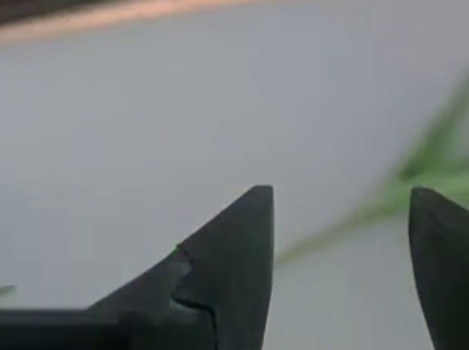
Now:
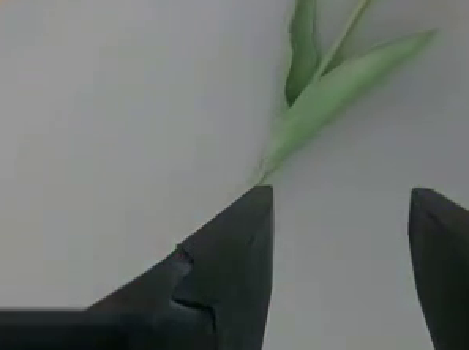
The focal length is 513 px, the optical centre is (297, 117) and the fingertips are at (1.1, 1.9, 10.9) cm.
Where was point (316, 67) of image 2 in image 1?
[441, 163]
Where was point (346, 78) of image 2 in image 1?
[457, 184]
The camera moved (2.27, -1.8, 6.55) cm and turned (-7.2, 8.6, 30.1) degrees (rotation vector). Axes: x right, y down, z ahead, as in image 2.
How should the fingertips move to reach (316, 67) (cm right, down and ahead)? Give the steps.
Match in image 1: (441, 163)
Lens distortion: small
Without the rotation = (441, 163) rotated by (7.2, -8.6, -30.1) degrees = (352, 44)
Parallax in x = 352 - 316 = 36 px
Pixels from centre = 352 - 297 = 55 px
Depth = (focal length * move right - pixels from centre * move ahead) / parallax = (513 * 2.27 - 55 * 6.55) / 36 = (1164.51 - 360.25) / 36 = 804.26 / 36 = 22.3 cm
Right of the camera = (x - centre x) * depth / focal length = (316 - 297) * 22.3 / 513 = 0.8 cm
Down from the camera = (y - centre y) * depth / focal length = (67 - 117) * 22.3 / 513 = -2.2 cm
Offset = (right, down, depth) - fingertips = (0.8, -2.2, 22.3) - (1.1, 1.9, 10.9) = (-0.3, -4.1, 11.4) cm
Is that point where the fingertips would close? no
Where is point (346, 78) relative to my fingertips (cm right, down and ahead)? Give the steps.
Match in image 1: (457, 184)
Lens distortion: small
Without the rotation = (457, 184) rotated by (7.2, -8.6, -30.1) degrees = (374, 54)
Parallax in x = 374 - 346 = 28 px
Pixels from centre = 374 - 297 = 77 px
Depth = (focal length * move right - pixels from centre * move ahead) / parallax = (513 * 2.27 - 77 * 6.55) / 28 = (1164.51 - 504.35) / 28 = 660.16 / 28 = 23.6 cm
Right of the camera = (x - centre x) * depth / focal length = (346 - 297) * 23.6 / 513 = 2.3 cm
Down from the camera = (y - centre y) * depth / focal length = (78 - 117) * 23.6 / 513 = -1.8 cm
Offset = (right, down, depth) - fingertips = (2.3, -1.8, 23.6) - (1.1, 1.9, 10.9) = (1.2, -3.7, 12.7) cm
Is that point where the fingertips would close? no
